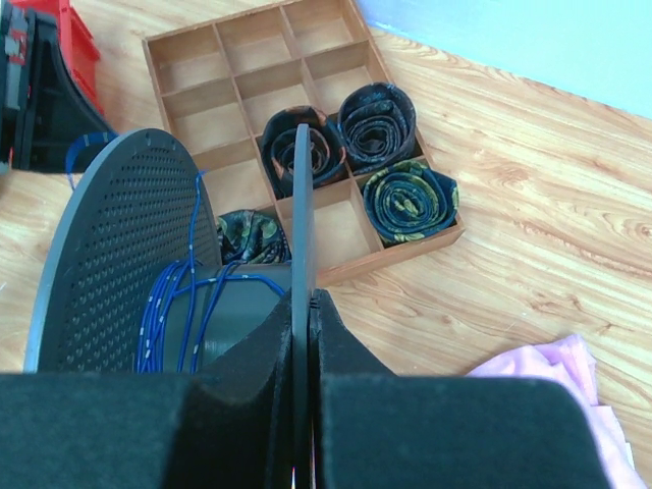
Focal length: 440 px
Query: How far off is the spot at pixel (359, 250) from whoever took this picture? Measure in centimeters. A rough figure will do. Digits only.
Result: 48
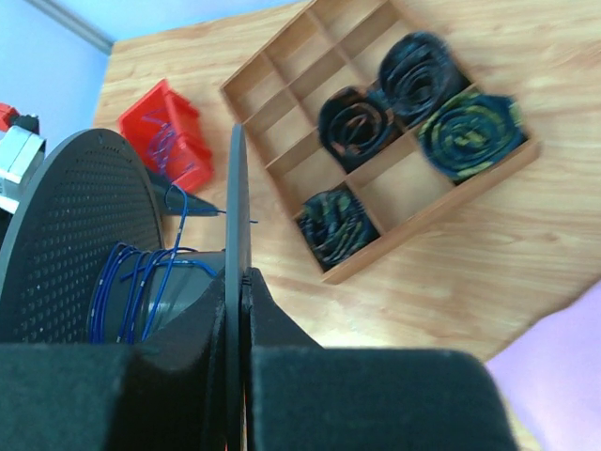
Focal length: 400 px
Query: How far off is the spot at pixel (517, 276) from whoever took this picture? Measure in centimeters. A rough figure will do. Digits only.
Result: 43
